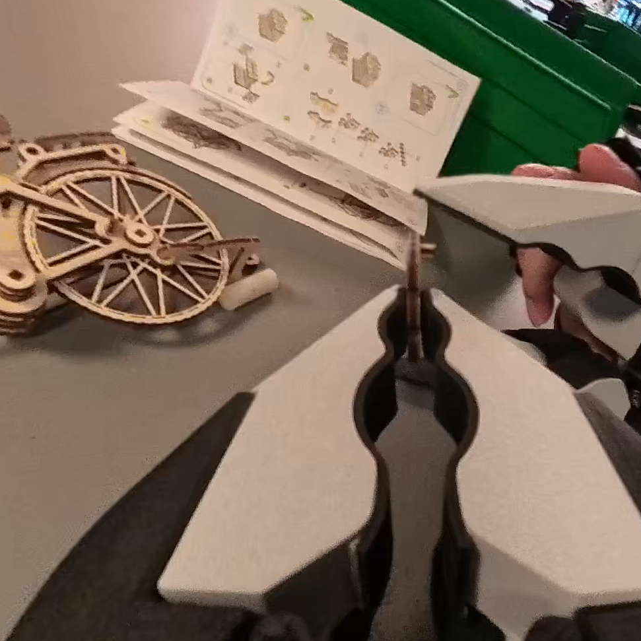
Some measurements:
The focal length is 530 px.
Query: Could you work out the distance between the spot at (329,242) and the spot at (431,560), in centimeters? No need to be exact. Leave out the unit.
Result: 17
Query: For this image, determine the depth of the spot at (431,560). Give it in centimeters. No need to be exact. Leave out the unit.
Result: 17
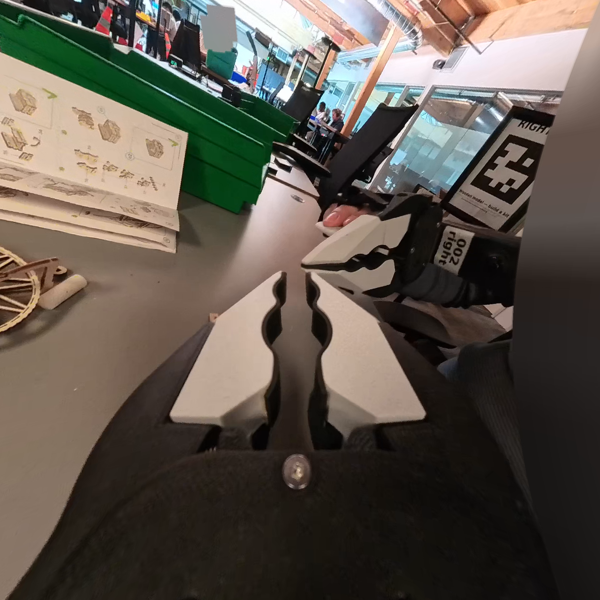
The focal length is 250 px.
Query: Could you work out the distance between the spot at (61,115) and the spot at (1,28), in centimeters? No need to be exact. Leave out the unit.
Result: 11
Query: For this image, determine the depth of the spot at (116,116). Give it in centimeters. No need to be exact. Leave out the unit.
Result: 25
